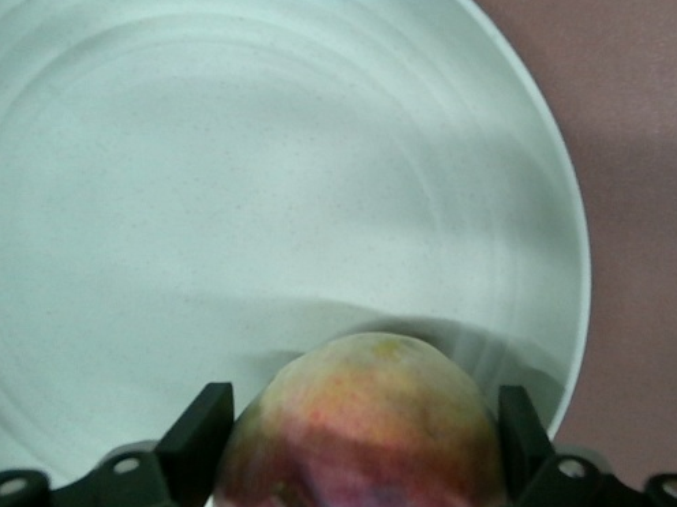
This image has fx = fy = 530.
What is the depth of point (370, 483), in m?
0.12
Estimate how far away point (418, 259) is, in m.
0.17
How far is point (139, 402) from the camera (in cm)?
18.2
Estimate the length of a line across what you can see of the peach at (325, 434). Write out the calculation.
Physical span ≈ 6.7 cm
Endpoints: (232, 434), (496, 434)
Span in the image = 496 - 232 = 264 px
